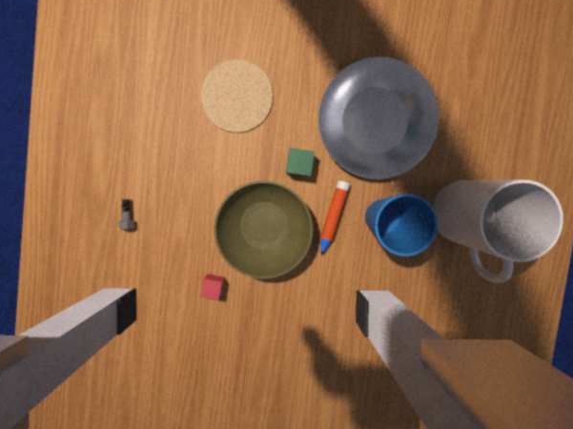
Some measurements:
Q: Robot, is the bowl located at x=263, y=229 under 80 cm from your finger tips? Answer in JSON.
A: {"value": true}
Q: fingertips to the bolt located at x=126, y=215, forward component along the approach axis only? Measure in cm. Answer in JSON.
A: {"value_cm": 31.1}
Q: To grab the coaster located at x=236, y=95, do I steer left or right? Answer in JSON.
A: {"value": "left"}
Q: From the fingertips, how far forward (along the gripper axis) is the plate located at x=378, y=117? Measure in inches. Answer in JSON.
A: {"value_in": 12.4}
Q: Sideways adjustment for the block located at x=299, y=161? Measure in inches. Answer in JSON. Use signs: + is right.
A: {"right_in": 1.7}
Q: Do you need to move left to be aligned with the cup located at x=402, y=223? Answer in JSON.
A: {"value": false}
